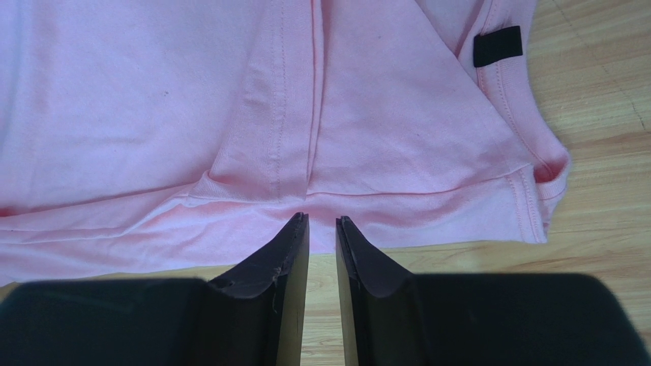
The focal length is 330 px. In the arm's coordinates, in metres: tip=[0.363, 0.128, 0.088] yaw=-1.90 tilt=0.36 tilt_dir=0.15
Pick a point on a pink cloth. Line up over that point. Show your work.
Pink cloth: pixel (206, 117)
Where the gripper would land: (340, 148)
Error right in the picture ≈ -0.088 m
Error up in the picture ≈ 0.016 m
Picture right, in the arm's axes = (cos(yaw), sin(yaw)) = (cos(-1.90), sin(-1.90)) = (-0.323, -0.946)
Picture up, in the arm's axes = (-sin(yaw), cos(yaw)) = (0.946, -0.323)
Move = error right × picture right + error up × picture up = -0.088 × (-0.323, -0.946) + 0.016 × (0.946, -0.323) = (0.044, 0.078) m
Goal = tip + move = (0.363, 0.128) + (0.044, 0.078) = (0.407, 0.206) m
Length of the move = √(0.044² + 0.078²) = 0.090 m
Already lined up (within 0.02 m)? 0.090 ≥ 0.02, so no
